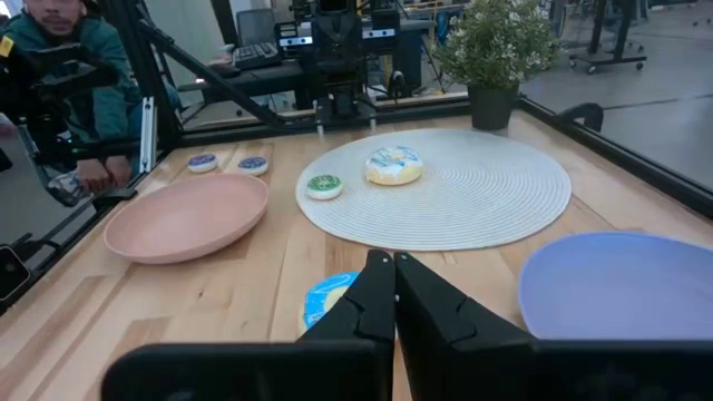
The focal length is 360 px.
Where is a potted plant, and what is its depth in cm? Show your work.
Pixel: (496, 50)
Edges: (452, 27), (526, 78)
Apparent size = sqrt((526 - 452)**2 + (78 - 27)**2) = 90 px
True size ~ 14.3 cm
Distance = focal length * true size / apparent size = 360 * 14.3 / 90 = 57.2 cm
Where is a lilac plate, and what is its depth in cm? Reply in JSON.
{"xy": [617, 285], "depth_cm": 29.9}
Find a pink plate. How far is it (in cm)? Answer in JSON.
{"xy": [186, 221], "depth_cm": 47.0}
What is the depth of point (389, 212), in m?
0.443
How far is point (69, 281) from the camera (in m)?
0.390
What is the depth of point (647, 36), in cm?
419.7
